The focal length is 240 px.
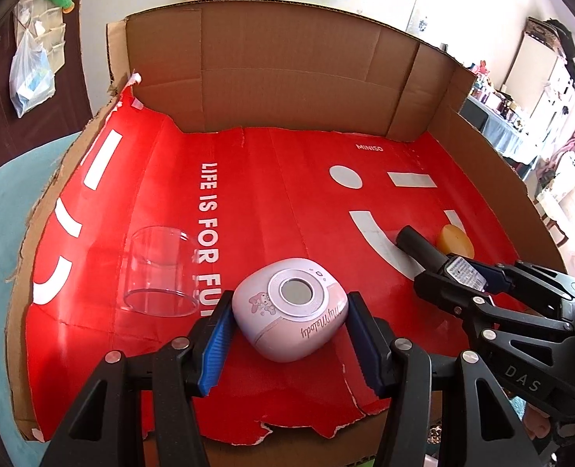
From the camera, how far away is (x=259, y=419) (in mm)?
81

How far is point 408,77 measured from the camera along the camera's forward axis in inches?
7.80

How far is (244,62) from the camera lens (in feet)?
0.565

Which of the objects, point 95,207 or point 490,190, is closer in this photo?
point 95,207

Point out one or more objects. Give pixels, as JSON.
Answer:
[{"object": "clear plastic cup", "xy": [160, 271]}]

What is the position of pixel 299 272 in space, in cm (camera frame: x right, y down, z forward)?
(0.5, 1.8, 10.8)

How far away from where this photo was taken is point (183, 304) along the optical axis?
4.70 inches

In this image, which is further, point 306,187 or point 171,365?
point 306,187

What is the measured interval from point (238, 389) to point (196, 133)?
0.227 meters

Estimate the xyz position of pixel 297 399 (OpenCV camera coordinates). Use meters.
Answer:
(0.004, 0.080, 0.096)

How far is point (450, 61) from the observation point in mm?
175

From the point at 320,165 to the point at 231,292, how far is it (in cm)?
14.5

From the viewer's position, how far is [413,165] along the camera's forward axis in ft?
0.817

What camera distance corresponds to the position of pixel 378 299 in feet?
0.456

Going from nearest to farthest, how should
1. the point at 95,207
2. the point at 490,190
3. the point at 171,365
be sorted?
1. the point at 171,365
2. the point at 95,207
3. the point at 490,190

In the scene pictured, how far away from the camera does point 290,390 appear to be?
100 mm

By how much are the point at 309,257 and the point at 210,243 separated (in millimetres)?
63

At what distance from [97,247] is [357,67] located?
0.261 metres
